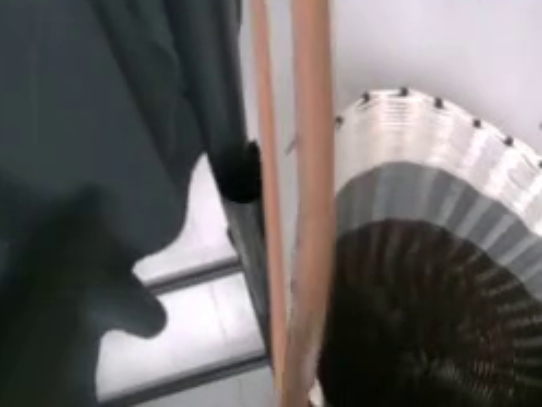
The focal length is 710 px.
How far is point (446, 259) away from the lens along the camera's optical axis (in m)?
0.95

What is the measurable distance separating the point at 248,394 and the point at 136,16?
0.75 meters

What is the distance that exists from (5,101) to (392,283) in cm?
70.4

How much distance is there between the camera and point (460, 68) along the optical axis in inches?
45.17

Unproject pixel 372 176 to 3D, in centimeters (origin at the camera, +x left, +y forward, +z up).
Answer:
(-11.6, 80.5, 3.1)

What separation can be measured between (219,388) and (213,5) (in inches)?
33.94

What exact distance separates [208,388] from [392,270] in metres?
0.32

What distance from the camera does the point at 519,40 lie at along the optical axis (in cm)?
115.7

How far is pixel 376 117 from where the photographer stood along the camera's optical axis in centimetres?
68.3

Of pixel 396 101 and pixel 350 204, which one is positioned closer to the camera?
pixel 396 101

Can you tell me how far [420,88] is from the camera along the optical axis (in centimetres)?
114.2

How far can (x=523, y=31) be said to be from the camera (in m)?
1.16

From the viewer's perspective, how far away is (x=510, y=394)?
0.90 meters

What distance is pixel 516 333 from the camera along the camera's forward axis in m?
0.92

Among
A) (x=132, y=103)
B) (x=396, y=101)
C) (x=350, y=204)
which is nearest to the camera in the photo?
(x=132, y=103)

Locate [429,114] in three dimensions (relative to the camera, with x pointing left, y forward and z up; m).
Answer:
(-0.151, 0.669, 0.084)

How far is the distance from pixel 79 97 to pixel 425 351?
68.7 cm

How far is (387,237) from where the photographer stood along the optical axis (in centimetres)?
94.3

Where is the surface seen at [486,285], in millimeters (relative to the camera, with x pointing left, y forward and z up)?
(-290, 937, -111)

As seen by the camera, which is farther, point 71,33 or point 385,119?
point 385,119

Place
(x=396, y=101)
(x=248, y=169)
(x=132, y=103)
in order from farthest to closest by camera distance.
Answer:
(x=396, y=101)
(x=132, y=103)
(x=248, y=169)

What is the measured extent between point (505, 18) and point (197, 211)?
0.60m
